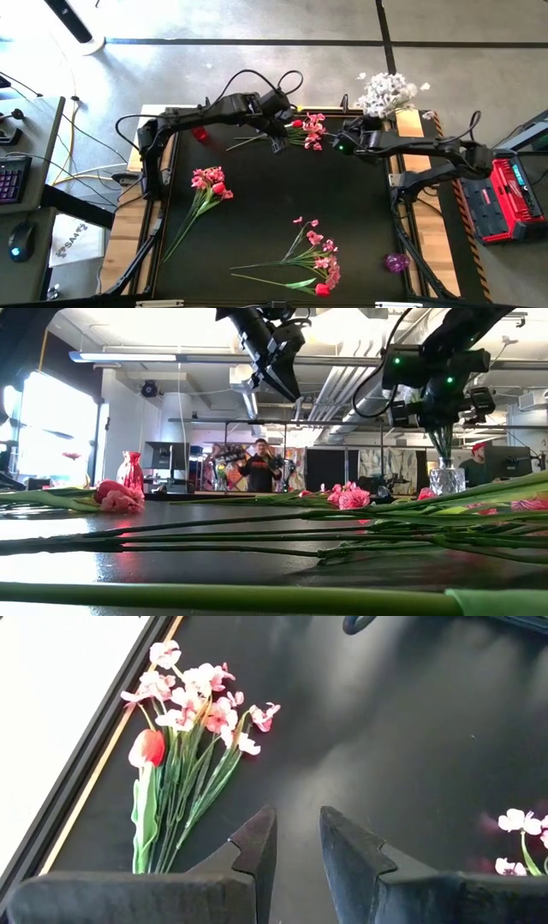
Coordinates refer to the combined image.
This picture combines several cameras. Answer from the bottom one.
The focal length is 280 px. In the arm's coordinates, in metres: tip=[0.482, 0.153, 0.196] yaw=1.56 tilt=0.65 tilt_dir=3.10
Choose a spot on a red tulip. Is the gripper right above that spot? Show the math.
Red tulip: pixel (148, 748)
Where the gripper would land: (282, 844)
Offset right in the image ≈ -0.139 m
Offset up in the image ≈ 0.094 m
Image right, in the arm's axes = (cos(yaw), sin(yaw)) = (cos(1.56), sin(1.56)) = (0.011, 1.000)
Image up, in the arm's axes = (-sin(yaw), cos(yaw)) = (-1.000, 0.011)
Move = offset right × image right + offset up × image up = -0.139 × (0.011, 1.000) + 0.094 × (-1.000, 0.011) = (-0.096, -0.138) m
Target = tip + move = (0.482, 0.153) + (-0.096, -0.138) = (0.386, 0.015) m
Distance to move = √((-0.096)² + (-0.138)²) = 0.168 m
Lined up (within 0.02 m)? 0.168 ≥ 0.02, so no
